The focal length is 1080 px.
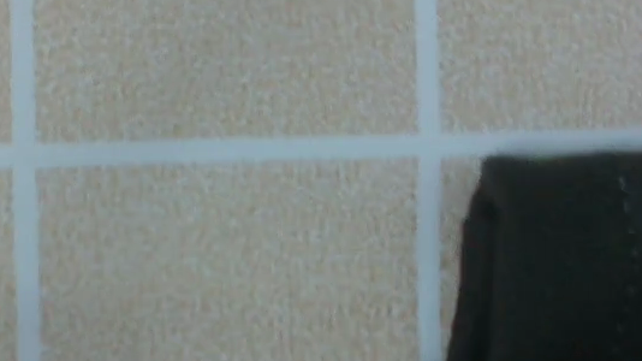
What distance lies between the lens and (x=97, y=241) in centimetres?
12.1

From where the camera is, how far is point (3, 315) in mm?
119

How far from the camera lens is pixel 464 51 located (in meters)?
0.13

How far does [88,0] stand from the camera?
12.2cm

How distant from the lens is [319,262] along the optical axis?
0.13 meters

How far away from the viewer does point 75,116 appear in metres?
0.12

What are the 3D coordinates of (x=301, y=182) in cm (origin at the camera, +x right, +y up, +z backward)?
(-0.2, 0.0, -12.6)

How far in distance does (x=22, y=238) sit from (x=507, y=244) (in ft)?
0.18

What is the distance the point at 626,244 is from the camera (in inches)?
4.94

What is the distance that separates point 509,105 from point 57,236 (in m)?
0.06

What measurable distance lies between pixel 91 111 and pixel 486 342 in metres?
0.05

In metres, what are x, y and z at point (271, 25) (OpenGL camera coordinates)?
(-0.006, 0.018, -0.126)

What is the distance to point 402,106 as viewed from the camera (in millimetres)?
129

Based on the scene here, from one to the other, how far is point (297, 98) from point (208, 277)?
2.3cm

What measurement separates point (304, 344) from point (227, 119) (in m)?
0.03

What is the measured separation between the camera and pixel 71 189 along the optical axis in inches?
4.76

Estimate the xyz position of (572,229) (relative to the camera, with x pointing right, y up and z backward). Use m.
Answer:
(0.028, -0.006, -0.125)

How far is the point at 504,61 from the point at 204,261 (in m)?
0.04
